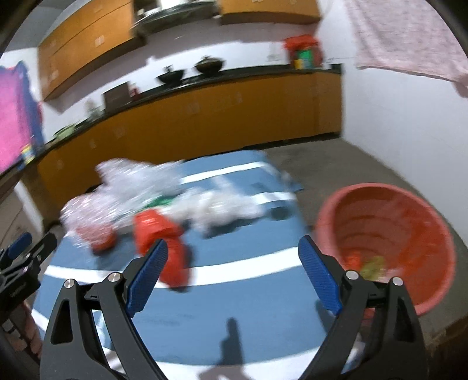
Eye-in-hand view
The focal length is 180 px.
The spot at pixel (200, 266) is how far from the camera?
I'd estimate 22 cm.
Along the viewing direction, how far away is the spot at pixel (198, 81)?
It's roughly 135 cm from the lens.
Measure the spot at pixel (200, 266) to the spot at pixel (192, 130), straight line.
I get 153 cm.
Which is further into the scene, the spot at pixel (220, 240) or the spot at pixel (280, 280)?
The more distant is the spot at pixel (220, 240).
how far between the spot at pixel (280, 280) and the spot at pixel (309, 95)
approx 178 cm
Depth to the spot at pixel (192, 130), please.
Its depth is about 157 cm.
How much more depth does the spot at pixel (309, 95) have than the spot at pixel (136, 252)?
About 122 cm.
